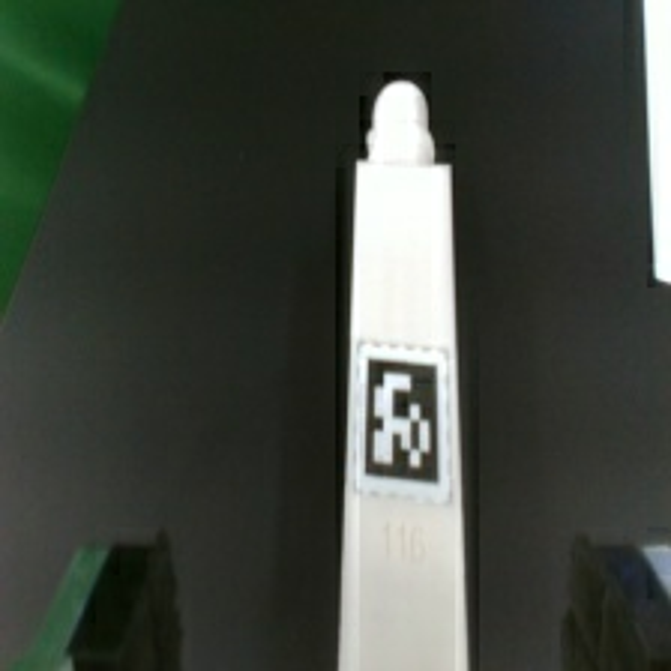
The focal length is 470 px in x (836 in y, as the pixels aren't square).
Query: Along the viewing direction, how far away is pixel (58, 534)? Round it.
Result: 16 cm.
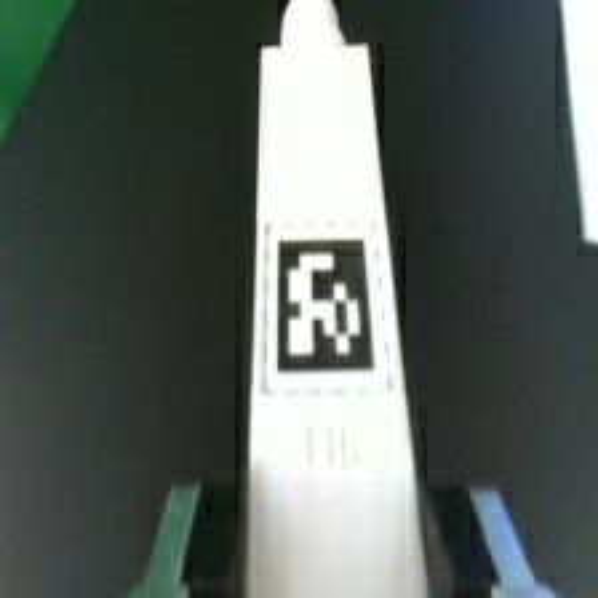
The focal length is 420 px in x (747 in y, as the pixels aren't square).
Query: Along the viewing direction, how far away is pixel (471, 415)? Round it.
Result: 14 cm.
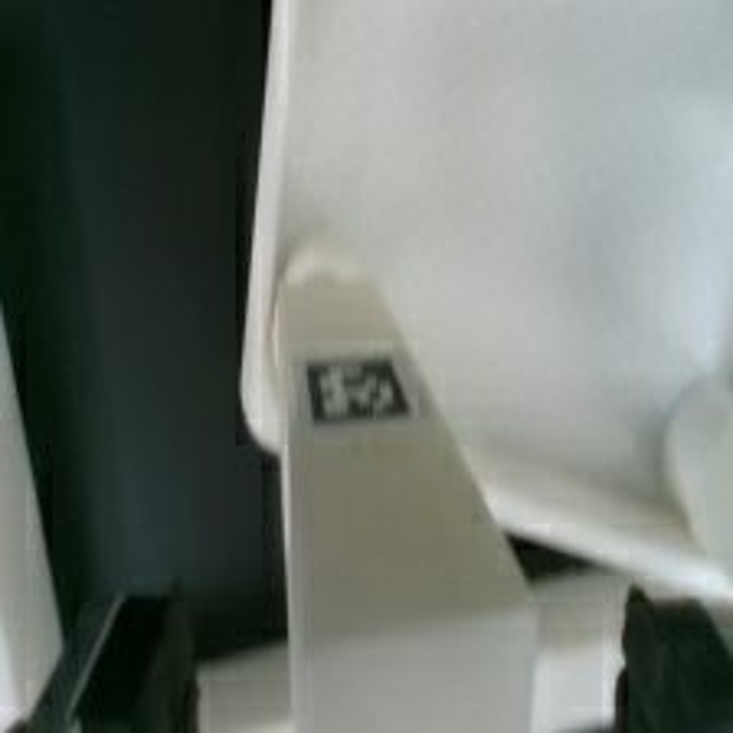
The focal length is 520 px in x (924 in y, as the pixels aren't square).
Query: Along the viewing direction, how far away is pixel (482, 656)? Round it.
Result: 7 cm.
